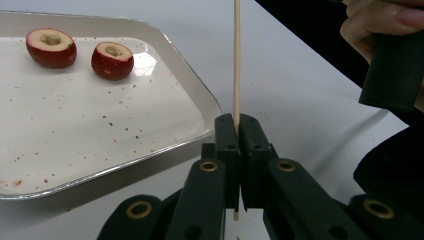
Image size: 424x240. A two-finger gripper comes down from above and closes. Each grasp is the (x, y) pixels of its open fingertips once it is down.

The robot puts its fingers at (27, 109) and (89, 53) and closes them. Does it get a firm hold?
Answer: No

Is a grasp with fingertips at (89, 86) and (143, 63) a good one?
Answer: Yes

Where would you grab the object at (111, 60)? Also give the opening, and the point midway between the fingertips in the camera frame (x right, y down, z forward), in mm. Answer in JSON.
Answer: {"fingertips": [[78, 87], [137, 53]], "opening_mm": 67, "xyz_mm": [-82, -43, 177]}

